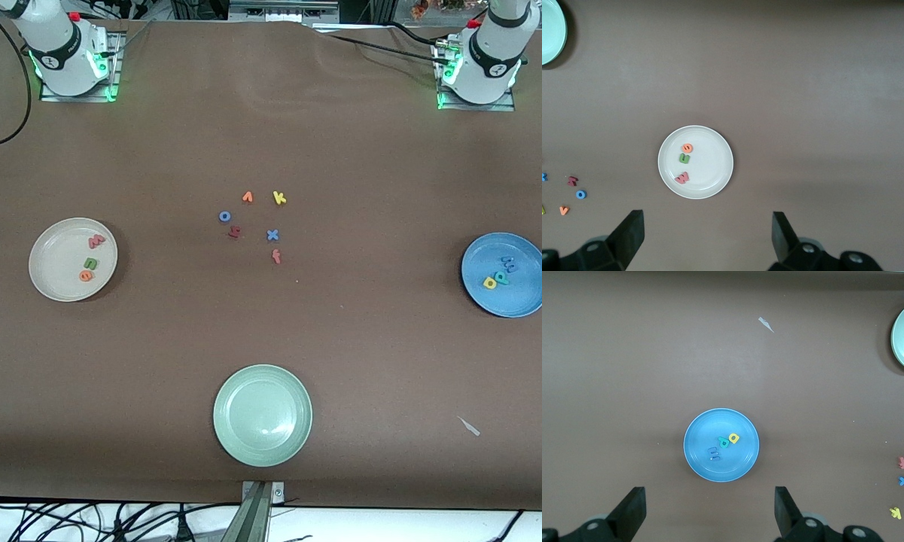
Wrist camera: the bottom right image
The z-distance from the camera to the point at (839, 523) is 61.8 cm.
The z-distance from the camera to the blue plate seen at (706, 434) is 58.5 cm.
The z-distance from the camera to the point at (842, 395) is 59.2 cm.
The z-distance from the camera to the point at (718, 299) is 56.8 cm.
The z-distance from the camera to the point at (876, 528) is 62.2 cm.
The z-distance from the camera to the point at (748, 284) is 56.7 cm.
